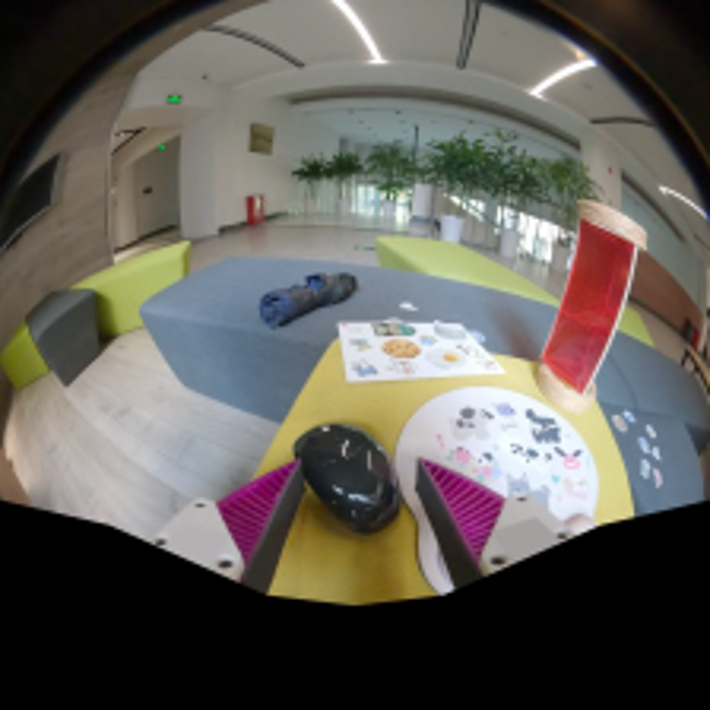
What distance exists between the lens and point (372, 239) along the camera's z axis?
337.8 centimetres

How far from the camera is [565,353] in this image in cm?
28.0

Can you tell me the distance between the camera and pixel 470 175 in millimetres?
2911

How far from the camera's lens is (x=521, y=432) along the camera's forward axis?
24.4 centimetres

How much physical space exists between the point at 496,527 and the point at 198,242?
4676mm

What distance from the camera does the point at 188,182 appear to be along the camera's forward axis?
349.6 cm

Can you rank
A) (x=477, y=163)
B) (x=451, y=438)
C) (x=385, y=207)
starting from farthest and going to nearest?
(x=385, y=207) > (x=477, y=163) > (x=451, y=438)

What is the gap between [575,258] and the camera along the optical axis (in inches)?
9.27

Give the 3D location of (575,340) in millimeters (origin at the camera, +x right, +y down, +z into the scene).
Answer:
(273, -17, 262)

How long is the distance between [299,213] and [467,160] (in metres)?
4.141

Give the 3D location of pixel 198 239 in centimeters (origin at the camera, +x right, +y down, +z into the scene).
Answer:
(-267.4, -195.4, 385.6)

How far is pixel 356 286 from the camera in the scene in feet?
2.058

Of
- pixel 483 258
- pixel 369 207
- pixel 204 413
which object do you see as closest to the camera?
pixel 204 413

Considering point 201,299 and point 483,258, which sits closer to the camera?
point 201,299

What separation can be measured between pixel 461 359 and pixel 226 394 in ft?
2.226

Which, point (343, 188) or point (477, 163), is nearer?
point (477, 163)

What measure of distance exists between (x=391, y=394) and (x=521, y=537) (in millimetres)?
232

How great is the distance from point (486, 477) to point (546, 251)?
5.272 metres

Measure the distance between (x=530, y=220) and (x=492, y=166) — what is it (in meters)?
1.517

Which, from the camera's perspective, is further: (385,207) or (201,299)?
(385,207)

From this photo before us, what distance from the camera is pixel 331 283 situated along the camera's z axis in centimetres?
56.6

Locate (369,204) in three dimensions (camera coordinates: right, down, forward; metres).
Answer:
(0.302, -3.315, 5.502)

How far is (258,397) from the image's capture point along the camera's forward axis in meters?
0.698
